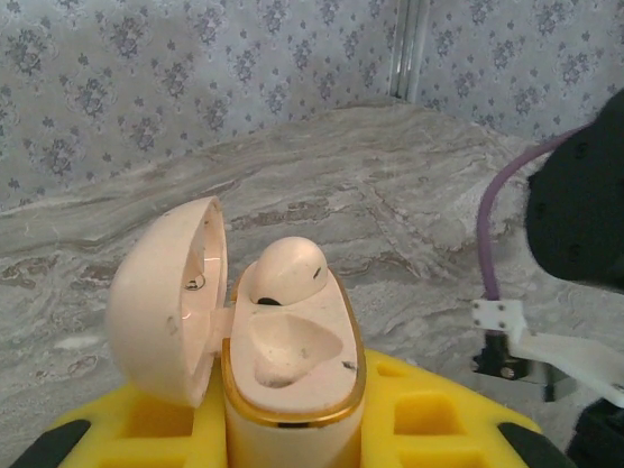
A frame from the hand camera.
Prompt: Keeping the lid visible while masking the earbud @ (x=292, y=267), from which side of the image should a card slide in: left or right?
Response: right

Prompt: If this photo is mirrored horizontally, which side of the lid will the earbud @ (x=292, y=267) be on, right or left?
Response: left

